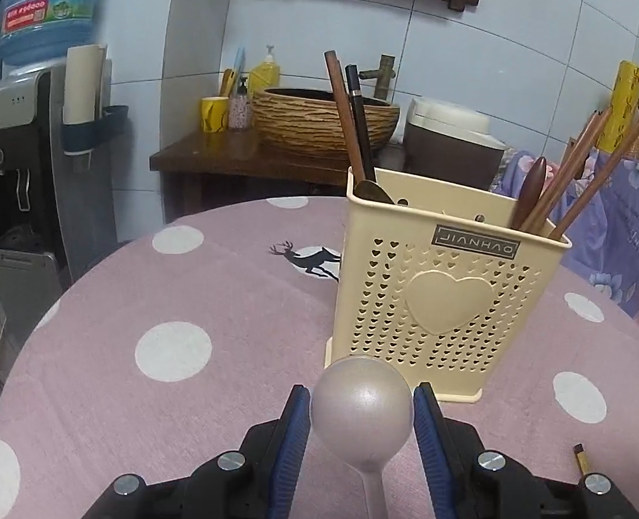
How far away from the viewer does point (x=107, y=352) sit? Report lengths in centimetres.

Somewhere near 26.8 cm.

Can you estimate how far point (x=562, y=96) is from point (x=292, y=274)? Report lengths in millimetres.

~1255 mm

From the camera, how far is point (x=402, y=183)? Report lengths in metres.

Looks like 0.244 m.

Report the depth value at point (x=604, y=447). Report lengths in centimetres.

About 21.2 cm from the camera.

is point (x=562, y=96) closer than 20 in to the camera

no

